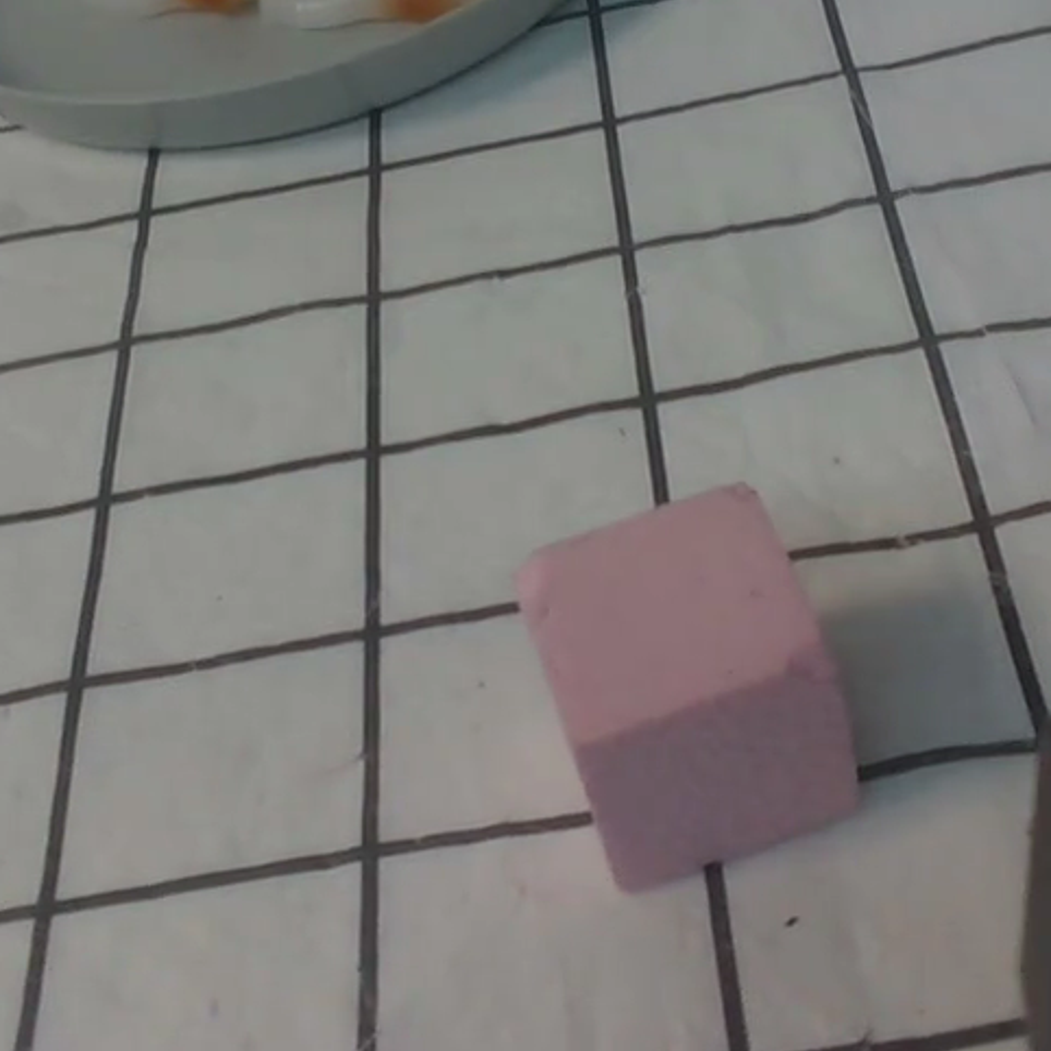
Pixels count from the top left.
The distance from the camera to the pink cube is 24.5 centimetres.
The pink cube measures 3.4 centimetres across.
